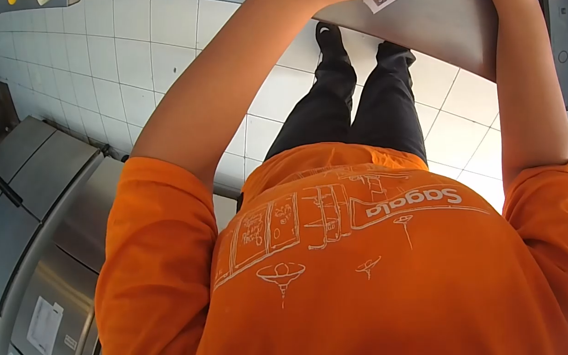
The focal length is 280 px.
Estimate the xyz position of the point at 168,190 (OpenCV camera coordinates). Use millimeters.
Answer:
(-92, 12, 210)

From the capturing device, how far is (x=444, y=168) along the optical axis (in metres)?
1.321

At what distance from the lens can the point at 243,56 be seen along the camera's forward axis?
8.14 inches

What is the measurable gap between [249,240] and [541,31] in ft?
1.021

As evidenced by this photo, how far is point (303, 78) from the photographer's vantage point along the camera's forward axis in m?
1.224

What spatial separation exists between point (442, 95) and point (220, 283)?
1.293 meters

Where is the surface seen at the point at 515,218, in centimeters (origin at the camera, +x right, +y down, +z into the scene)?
(22.7, 5.0, 21.1)

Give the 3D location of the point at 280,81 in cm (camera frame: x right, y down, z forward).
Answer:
(-2.3, -44.1, 125.5)

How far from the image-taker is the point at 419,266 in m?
0.163

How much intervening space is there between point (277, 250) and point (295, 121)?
1.772 feet

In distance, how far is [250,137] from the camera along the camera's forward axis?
1.504m

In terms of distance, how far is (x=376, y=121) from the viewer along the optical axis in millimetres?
590

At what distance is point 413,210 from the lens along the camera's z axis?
0.191 metres

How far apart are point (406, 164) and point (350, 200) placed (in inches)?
12.20

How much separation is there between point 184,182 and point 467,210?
0.226m

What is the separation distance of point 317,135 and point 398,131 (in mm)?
193

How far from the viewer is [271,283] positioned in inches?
6.69

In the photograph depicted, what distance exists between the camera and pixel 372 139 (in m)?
0.544
